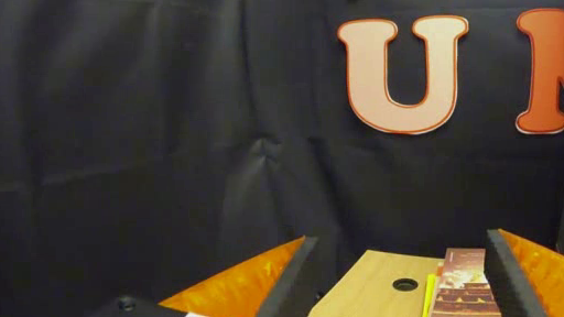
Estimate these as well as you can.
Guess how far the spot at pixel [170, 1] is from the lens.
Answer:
71.1 centimetres
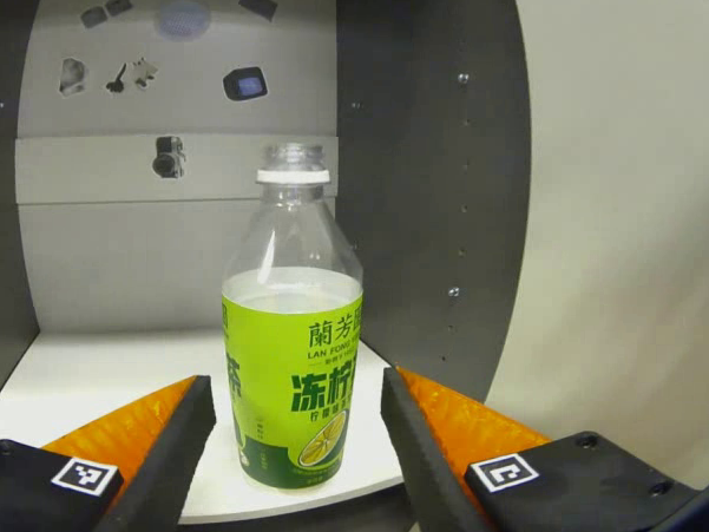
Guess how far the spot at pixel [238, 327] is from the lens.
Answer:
14.8 centimetres
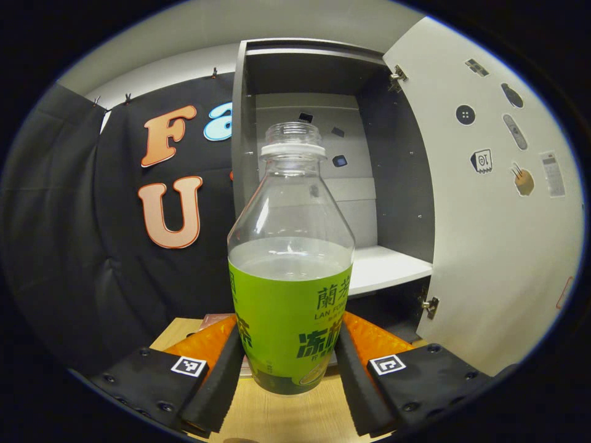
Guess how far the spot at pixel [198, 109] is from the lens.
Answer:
66.3 centimetres
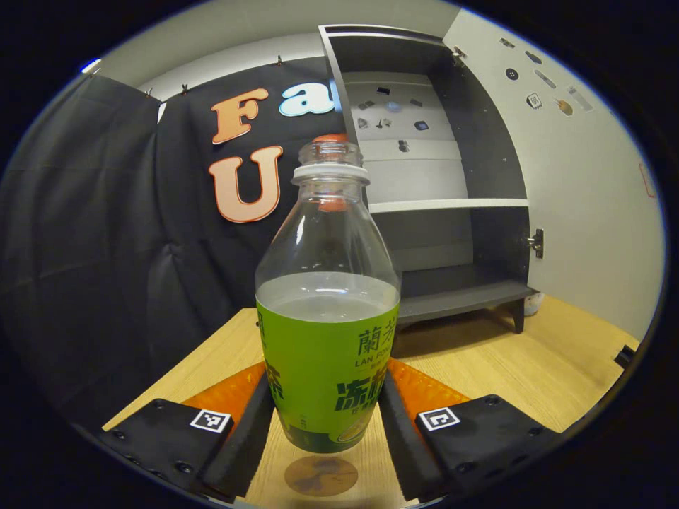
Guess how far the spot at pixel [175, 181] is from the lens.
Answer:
71.0 centimetres
